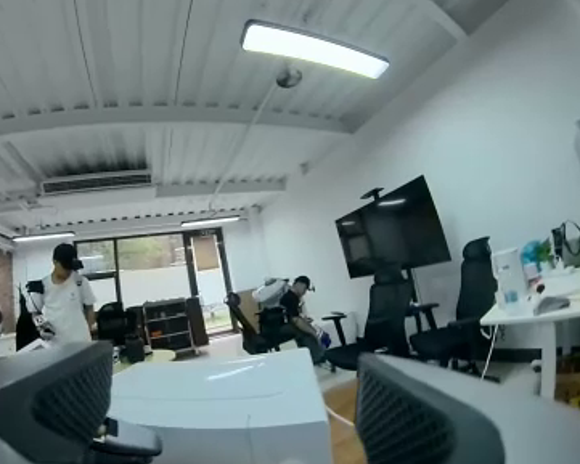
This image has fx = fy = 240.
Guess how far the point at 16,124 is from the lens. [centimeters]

128.2 centimeters

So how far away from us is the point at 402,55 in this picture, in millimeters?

2290 millimeters

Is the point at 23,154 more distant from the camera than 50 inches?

yes

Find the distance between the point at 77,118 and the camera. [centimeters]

164.8 centimeters

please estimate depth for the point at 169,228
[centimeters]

418.8 centimeters

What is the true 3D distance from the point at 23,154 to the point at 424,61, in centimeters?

493.6 centimeters

